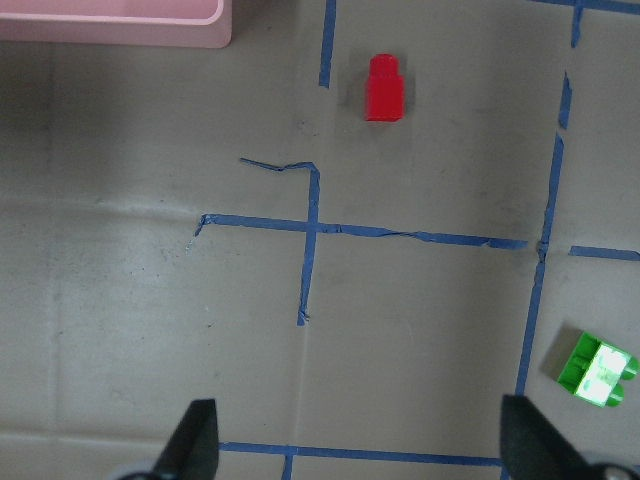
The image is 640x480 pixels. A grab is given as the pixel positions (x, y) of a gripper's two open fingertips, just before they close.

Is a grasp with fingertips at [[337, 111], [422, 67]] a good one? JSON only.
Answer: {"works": true}

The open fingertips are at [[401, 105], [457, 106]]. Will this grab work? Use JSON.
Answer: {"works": false, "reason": "finger_hits_object"}

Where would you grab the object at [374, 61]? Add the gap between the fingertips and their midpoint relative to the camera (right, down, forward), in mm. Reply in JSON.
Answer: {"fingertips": [[353, 89], [409, 90]], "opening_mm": 54, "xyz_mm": [56, -142, 439]}

